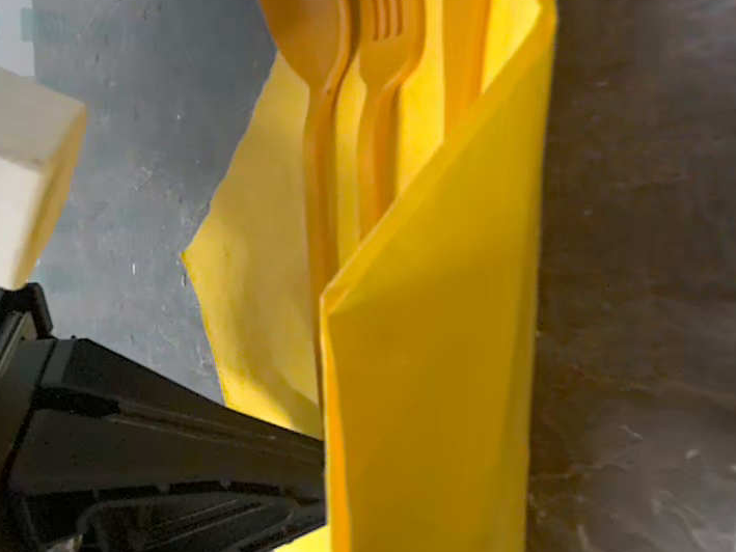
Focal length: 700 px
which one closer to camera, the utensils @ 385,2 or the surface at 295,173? the utensils @ 385,2
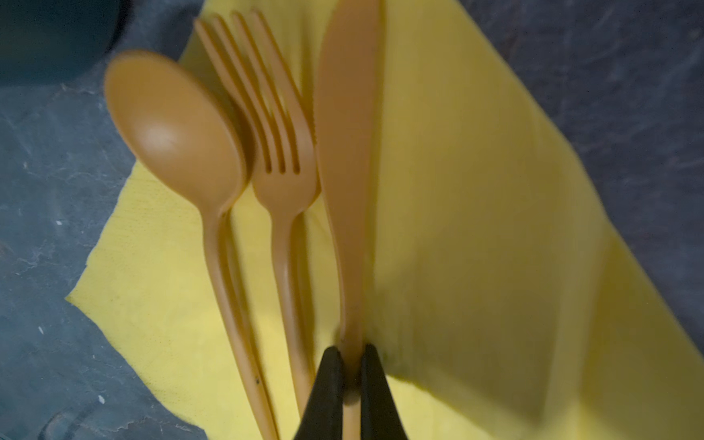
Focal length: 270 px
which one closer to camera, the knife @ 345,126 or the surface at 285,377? the knife @ 345,126
